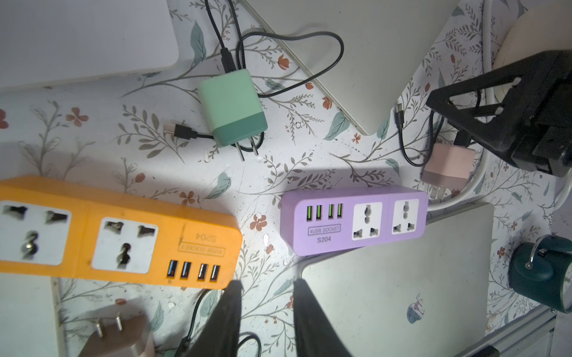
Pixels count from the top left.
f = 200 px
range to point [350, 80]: 18 cm.
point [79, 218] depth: 12 cm.
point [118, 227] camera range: 14 cm.
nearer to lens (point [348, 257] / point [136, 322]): Point [136, 322].
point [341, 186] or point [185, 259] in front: Point [185, 259].
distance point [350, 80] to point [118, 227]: 21 cm.
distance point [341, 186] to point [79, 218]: 21 cm.
